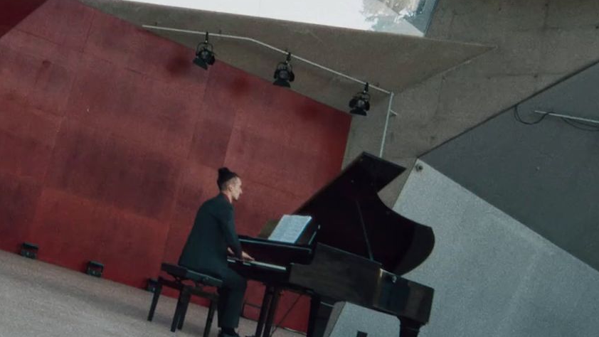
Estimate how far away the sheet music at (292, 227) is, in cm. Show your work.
Edge pixels: (267, 239), (312, 217)
Actual size ≈ 35.1 cm
Apparent size = √((312 - 267)² + (239 - 217)²) = 50 px
Focal length ≈ 750 px
Depth = focal length · actual size / apparent size = 750 · 35.1 / 50 = 526.5 cm
